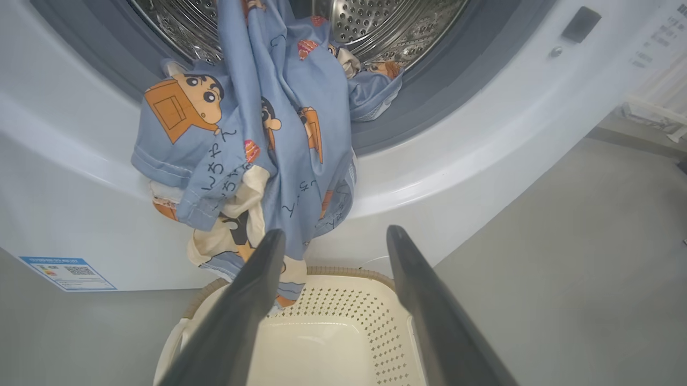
The distance from the camera to the surface at (293, 274) is 26.1 cm.
Seen from the camera, the surface at (196, 346) lies at a depth of 5.8 cm.
The image puts the surface at (253, 27) at a depth of 19.0 cm.
From where the picture was taken, the surface at (460, 175) is about 28.8 cm away.
The camera depth at the surface at (255, 269) is 8.0 cm.
Comparing how far the surface at (318, 248) and the surface at (184, 143) are from the camera, the nearer is the surface at (184, 143).
